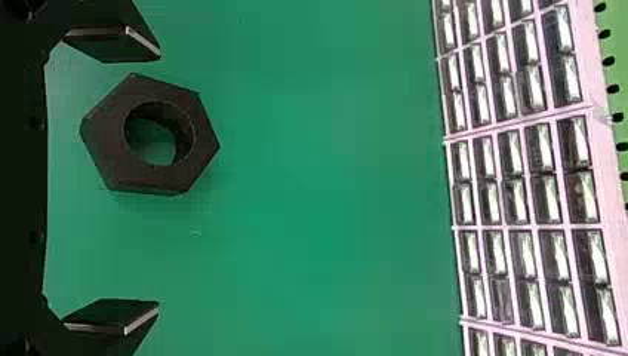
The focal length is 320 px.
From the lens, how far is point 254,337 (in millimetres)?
321

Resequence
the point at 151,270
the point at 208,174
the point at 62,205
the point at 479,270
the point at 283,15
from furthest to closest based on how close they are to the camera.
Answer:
the point at 479,270
the point at 283,15
the point at 208,174
the point at 151,270
the point at 62,205

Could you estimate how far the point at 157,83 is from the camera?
0.807 ft

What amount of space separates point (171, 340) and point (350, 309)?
21.8cm

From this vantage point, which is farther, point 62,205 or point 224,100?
point 224,100

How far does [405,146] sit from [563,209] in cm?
24.6

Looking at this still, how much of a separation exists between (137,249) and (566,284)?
1.821ft

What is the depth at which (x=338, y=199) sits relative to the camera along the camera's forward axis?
0.421 m

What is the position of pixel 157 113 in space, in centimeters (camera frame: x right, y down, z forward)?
(-13.4, -5.7, 27.0)

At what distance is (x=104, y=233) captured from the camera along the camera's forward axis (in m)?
0.256

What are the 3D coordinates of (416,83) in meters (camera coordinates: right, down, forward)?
(0.183, -0.176, 0.577)

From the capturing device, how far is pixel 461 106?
1.923 feet

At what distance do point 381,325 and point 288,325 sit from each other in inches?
6.31

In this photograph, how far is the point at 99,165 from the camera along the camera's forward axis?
0.232 meters

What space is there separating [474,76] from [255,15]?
404 mm

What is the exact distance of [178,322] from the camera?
0.923ft

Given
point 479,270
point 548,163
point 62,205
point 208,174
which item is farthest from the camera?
point 479,270

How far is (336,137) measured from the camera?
0.433 metres

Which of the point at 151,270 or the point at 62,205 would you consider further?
the point at 151,270

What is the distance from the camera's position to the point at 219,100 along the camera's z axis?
1.092 ft

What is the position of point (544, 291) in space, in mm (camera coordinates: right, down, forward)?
(346, 167, 478)

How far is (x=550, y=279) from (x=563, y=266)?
2.8 centimetres

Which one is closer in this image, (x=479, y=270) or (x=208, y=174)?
(x=208, y=174)
